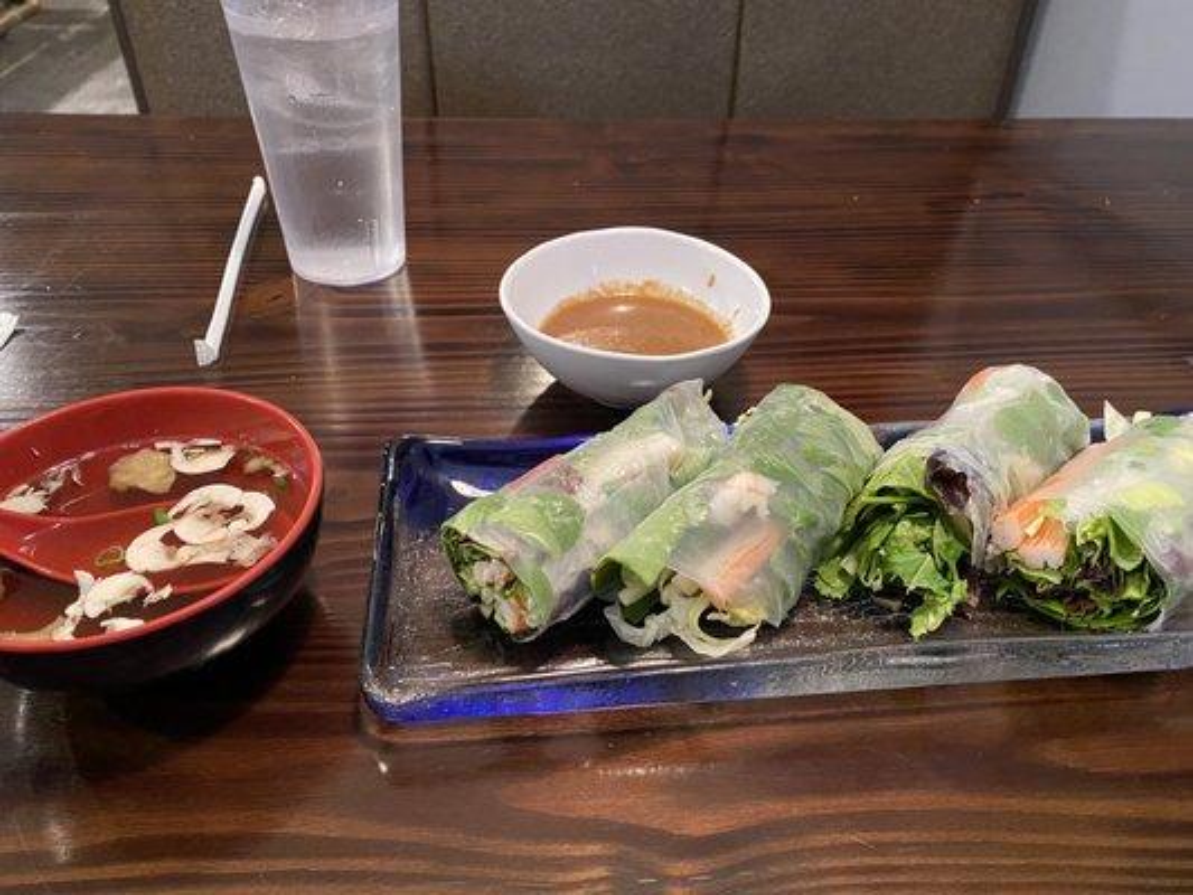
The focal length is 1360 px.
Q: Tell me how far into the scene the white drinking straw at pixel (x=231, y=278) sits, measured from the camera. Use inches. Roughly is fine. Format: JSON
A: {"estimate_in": 25}
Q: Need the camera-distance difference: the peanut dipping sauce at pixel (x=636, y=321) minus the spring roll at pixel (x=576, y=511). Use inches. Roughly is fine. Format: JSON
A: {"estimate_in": 5}
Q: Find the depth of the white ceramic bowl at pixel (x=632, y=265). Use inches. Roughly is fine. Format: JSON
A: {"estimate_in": 24}
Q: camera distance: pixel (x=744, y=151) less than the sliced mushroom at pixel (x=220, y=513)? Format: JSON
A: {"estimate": false}
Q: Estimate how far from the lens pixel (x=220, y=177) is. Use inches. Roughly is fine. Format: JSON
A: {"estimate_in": 29}
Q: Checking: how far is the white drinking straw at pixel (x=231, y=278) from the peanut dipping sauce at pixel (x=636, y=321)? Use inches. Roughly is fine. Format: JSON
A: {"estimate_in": 8}
